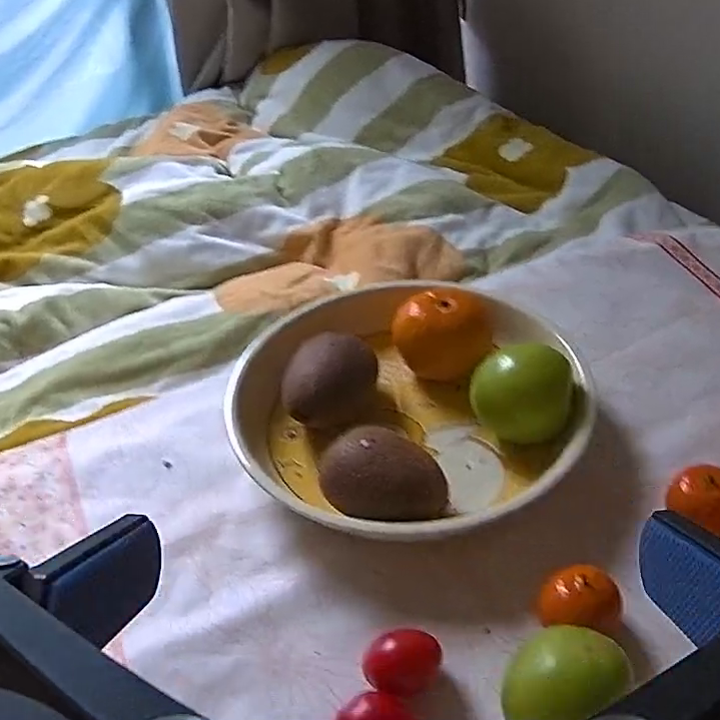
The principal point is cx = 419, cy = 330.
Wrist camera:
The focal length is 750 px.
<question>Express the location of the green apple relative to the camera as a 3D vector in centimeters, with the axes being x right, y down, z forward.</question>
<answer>(6.0, 2.1, 37.4)</answer>
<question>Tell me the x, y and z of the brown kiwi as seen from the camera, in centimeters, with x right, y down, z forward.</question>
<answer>(-3.8, 1.4, 39.7)</answer>
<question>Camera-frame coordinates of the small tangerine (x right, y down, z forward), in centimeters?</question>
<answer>(7.6, 10.2, 29.6)</answer>
